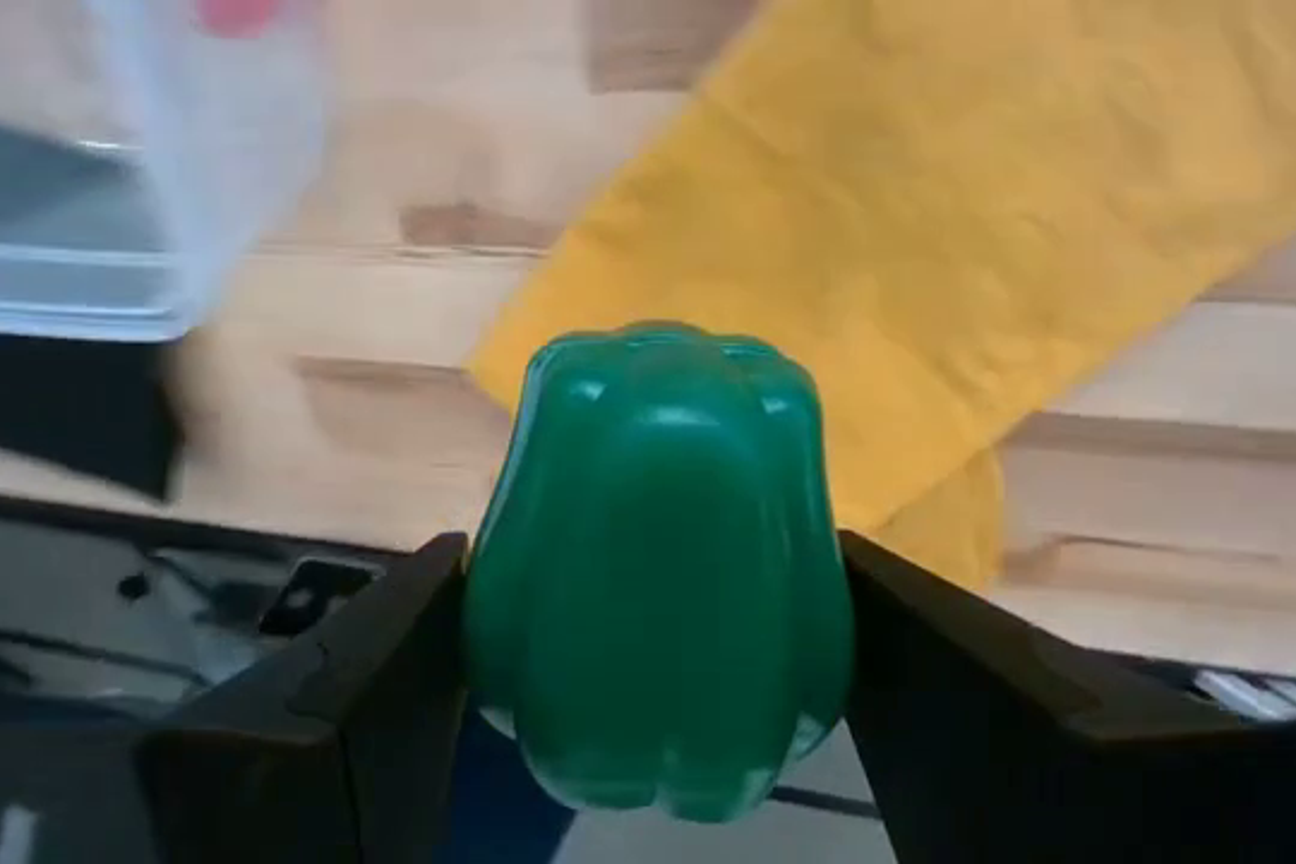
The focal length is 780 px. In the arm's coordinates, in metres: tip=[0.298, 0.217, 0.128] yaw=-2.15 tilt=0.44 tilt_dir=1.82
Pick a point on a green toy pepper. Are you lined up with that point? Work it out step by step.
Green toy pepper: at (656, 529)
Where the gripper would land: (654, 569)
Offset right in the picture ≈ 0.003 m
Offset up in the picture ≈ 0.027 m
Picture right, in the arm's axes = (cos(yaw), sin(yaw)) = (cos(-2.15), sin(-2.15)) = (-0.547, -0.837)
Picture up, in the arm's axes = (-sin(yaw), cos(yaw)) = (0.837, -0.547)
Move = offset right · picture right + offset up · picture up = 0.003 · (-0.547, -0.837) + 0.027 · (0.837, -0.547) = (0.021, -0.017) m
Target = tip + move = (0.298, 0.217) + (0.021, -0.017) = (0.319, 0.200) m
Distance to move = √(0.021² + (-0.017)²) = 0.027 m
Lined up (within 0.02 m)? 0.027 ≥ 0.02, so no
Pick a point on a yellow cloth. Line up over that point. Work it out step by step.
Yellow cloth: at (999, 241)
Where the gripper would land: (654, 569)
Offset right in the picture ≈ 0.055 m
Offset up in the picture ≈ 0.004 m
Picture right, in the arm's axes = (cos(yaw), sin(yaw)) = (cos(-2.15), sin(-2.15)) = (-0.547, -0.837)
Picture up, in the arm's axes = (-sin(yaw), cos(yaw)) = (0.837, -0.547)
Move = offset right · picture right + offset up · picture up = 0.055 · (-0.547, -0.837) + 0.004 · (0.837, -0.547) = (-0.027, -0.048) m
Target = tip + move = (0.298, 0.217) + (-0.027, -0.048) = (0.271, 0.169) m
Distance to move = √((-0.027)² + (-0.048)²) = 0.055 m
Lined up already (within 0.02 m)? 0.055 ≥ 0.02, so no
